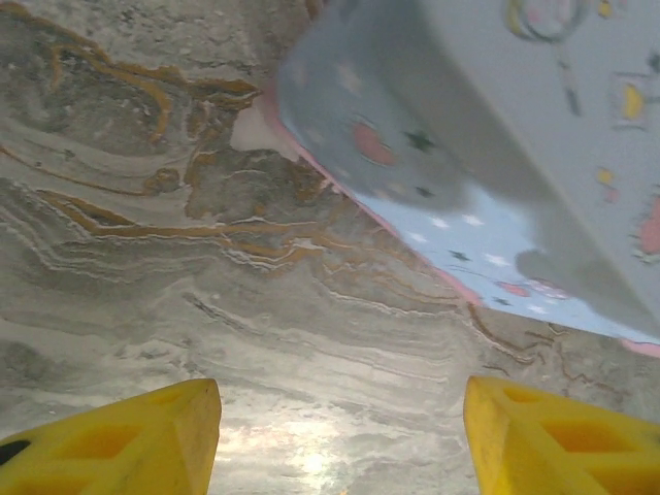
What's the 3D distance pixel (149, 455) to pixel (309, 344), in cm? 7.5 cm
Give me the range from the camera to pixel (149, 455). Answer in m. 0.061 m
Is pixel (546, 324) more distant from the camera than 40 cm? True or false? False
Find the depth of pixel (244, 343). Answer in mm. 123 mm
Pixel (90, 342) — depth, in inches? 4.1 in
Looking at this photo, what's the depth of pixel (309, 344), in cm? 13.3 cm
